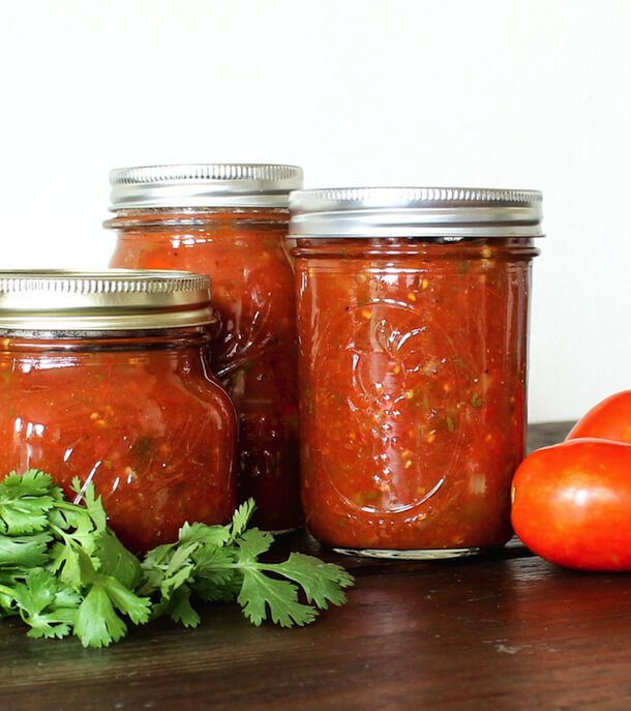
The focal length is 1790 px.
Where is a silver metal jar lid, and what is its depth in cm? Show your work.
Location: (416, 212)
Edges: (290, 212), (540, 212)
Span in the image = 540 - 290 = 250 px
Real span ≈ 8.7 cm
Distance from the camera = focal length * real span / span in the image = 1790 * 8.7 / 250 = 62.3 cm
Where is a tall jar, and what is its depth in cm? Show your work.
Location: (411, 365)
Edges: (408, 555), (417, 188)
Span in the image = sqrt((417 - 408)^2 + (555 - 188)^2) = 367 px
Real span ≈ 13.1 cm
Distance from the camera = focal length * real span / span in the image = 1790 * 13.1 / 367 = 63.9 cm
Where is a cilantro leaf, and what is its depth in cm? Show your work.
Location: (316, 579)
Edges: (268, 564), (346, 596)
Span in the image = sqrt((346 - 268)^2 + (596 - 564)^2) = 84 px
Real span ≈ 2.8 cm
Distance from the camera = focal length * real span / span in the image = 1790 * 2.8 / 84 = 59.7 cm
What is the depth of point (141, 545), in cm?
61.4
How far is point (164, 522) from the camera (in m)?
0.616
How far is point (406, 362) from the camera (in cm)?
63.2
